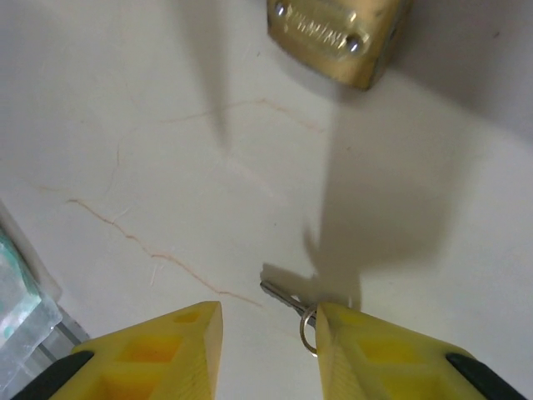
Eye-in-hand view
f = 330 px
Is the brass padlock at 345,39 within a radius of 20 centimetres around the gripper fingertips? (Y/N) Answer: Y
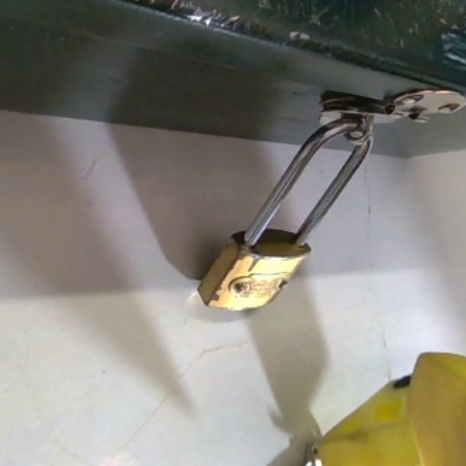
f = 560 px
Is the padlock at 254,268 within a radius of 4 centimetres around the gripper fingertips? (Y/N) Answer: N
